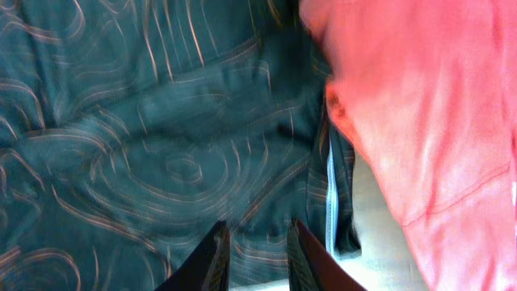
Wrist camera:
Q1. Say how the jaws should travel, in their own frame, to arrive at the red cloth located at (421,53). A rough figure will do.
A1. right 106 mm / up 55 mm / forward 106 mm

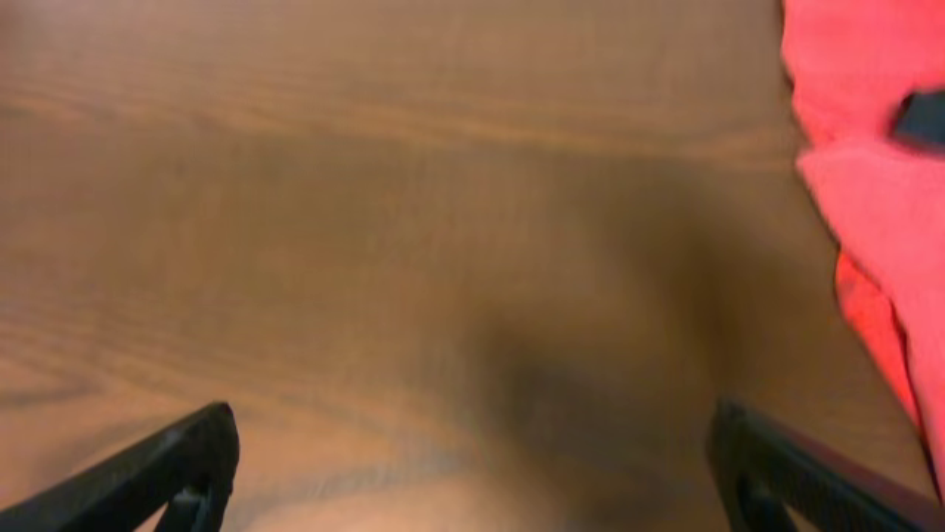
Q2. Say how the jaws should travel, in their own frame, to arrive at the red cloth located at (864,45). A rough figure will do.
A2. right 239 mm / up 72 mm / forward 247 mm

